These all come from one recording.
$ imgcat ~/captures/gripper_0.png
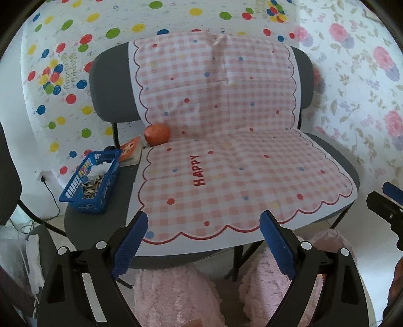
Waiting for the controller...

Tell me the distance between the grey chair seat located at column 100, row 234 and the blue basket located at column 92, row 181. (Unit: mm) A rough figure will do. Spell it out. one hundred thirty-one millimetres
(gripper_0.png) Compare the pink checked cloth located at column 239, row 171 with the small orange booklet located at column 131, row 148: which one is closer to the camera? the pink checked cloth
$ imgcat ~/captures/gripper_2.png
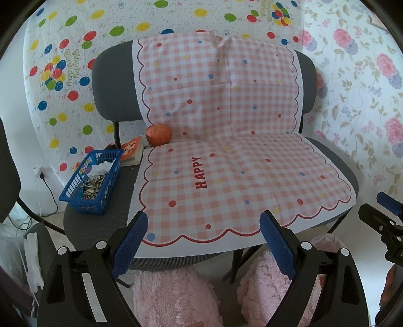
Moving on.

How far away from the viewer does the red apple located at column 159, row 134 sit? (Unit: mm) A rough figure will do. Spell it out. four hundred fifty millimetres
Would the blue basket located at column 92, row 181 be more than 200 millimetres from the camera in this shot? yep
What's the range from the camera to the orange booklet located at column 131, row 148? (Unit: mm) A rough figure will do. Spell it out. four hundred eight millimetres
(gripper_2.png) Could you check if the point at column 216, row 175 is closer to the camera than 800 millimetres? yep
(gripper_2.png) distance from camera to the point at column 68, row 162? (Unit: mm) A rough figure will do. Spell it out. five hundred forty-two millimetres
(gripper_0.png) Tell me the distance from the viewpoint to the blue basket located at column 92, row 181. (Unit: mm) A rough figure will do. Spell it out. two hundred ninety-two millimetres
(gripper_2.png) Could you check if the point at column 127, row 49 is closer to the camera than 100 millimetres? nope
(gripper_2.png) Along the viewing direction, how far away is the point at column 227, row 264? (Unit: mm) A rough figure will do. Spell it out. six hundred four millimetres
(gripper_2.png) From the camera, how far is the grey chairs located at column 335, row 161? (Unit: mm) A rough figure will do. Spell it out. three hundred eighty-eight millimetres
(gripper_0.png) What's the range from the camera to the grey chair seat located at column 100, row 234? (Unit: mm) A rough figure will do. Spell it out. two hundred twenty-eight millimetres
